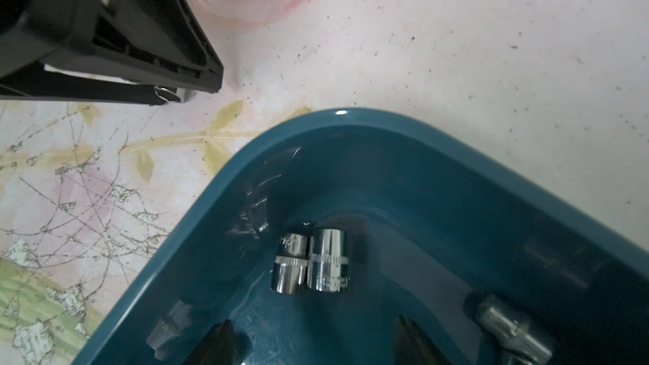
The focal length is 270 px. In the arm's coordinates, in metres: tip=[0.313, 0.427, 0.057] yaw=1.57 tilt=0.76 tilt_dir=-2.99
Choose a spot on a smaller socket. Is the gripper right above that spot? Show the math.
Smaller socket: at (291, 263)
Going straight down, the gripper lands at: (322, 318)
Gap right in the image ≈ -0.012 m
Gap up in the image ≈ 0.024 m
Image right, in the arm's axes = (cos(yaw), sin(yaw)) = (cos(1.57), sin(1.57)) = (0.001, 1.000)
Image up, in the arm's axes = (-sin(yaw), cos(yaw)) = (-1.000, 0.001)
Move = gap right * image right + gap up * image up = -0.012 * (0.001, 1.000) + 0.024 * (-1.000, 0.001) = (-0.024, -0.012) m
Target = tip + move = (0.313, 0.427) + (-0.024, -0.012) = (0.289, 0.415) m
Distance to move = sqrt((-0.024)^2 + (-0.012)^2) = 0.027 m
Lined up (within 0.02 m)? 0.027 >= 0.02, so no
